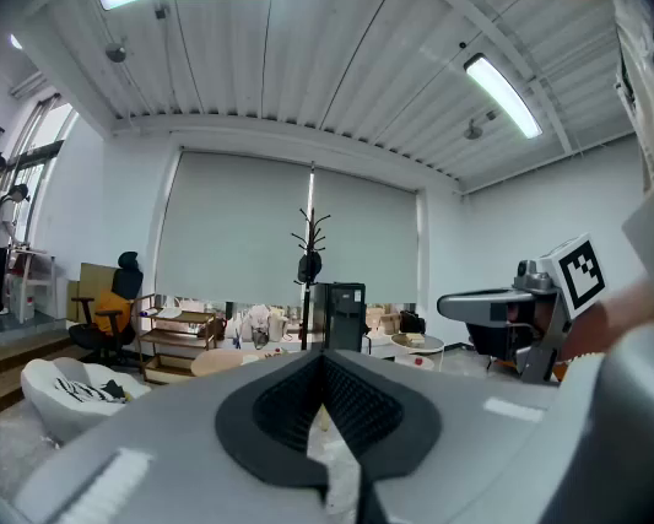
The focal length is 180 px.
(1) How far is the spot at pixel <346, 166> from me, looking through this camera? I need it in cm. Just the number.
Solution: 248.3
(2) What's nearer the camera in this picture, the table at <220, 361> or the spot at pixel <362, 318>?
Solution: table at <220, 361>
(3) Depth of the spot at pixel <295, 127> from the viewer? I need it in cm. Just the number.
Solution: 205.9
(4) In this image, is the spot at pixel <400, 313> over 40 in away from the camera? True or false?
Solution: true
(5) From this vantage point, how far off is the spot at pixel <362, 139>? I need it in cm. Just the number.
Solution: 230.6
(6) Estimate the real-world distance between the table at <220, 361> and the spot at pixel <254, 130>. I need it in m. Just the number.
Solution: 2.461
